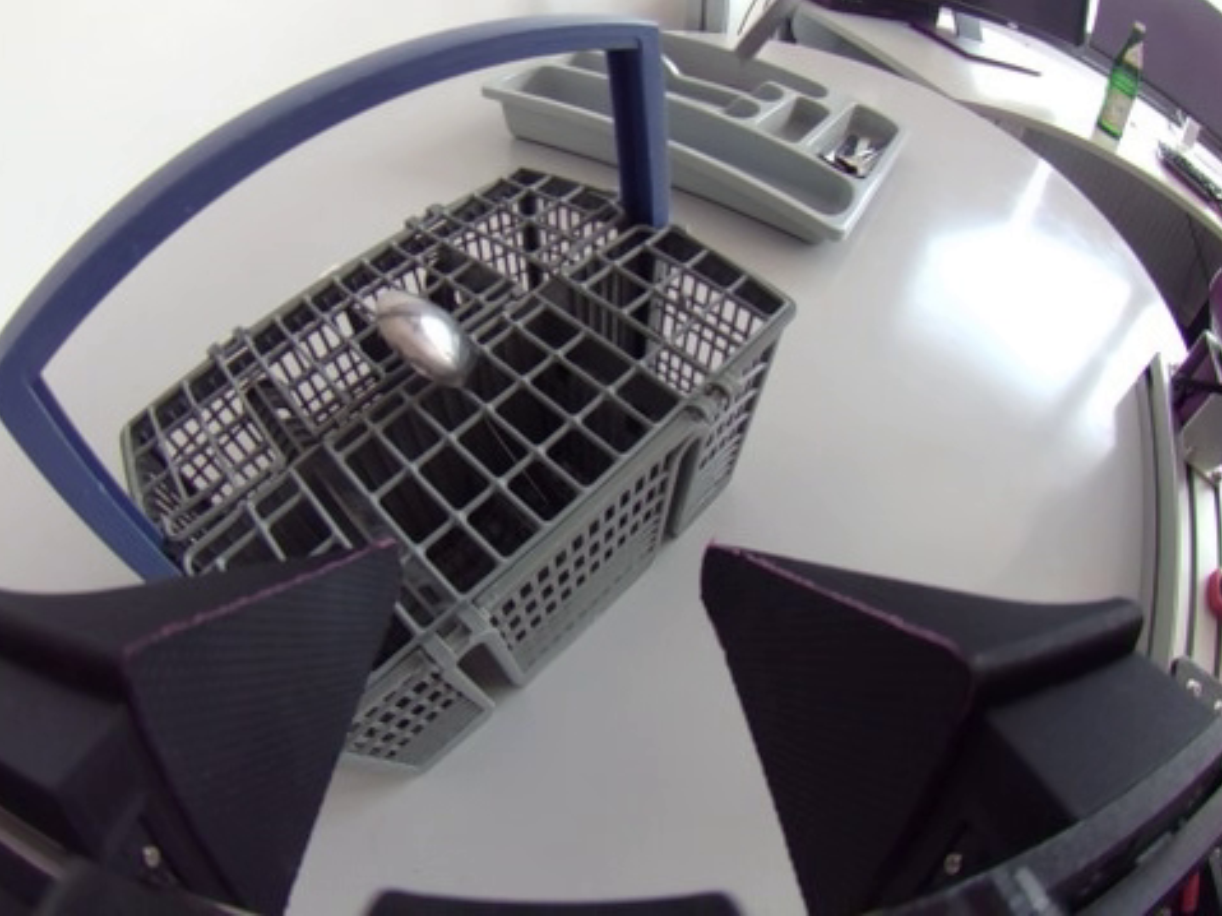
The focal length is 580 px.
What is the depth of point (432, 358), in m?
0.160
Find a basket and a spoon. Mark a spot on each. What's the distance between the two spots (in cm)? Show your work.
Basket: pixel (501, 445), depth ≈ 17.0 cm
Spoon: pixel (419, 330), depth ≈ 15.9 cm
Gap in the image plane ≈ 4.0 cm
Depth gap = 17.0 − 15.9 = 1.1 cm
Distance = √(gap in the image plane² + depth gap²) = √(4.0² + 1.1²) = 4.1 cm
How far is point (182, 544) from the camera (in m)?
0.142
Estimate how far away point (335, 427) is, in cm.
16.8
